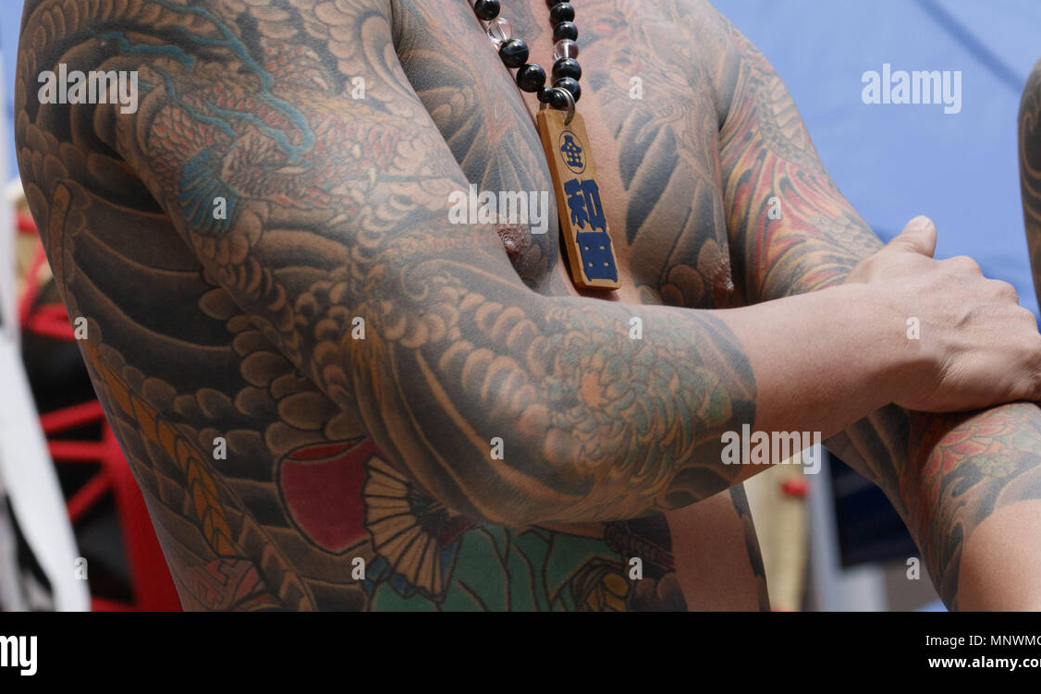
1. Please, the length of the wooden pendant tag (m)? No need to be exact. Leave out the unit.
0.07
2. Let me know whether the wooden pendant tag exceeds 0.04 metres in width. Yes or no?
no
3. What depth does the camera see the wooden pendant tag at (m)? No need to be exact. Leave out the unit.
0.83
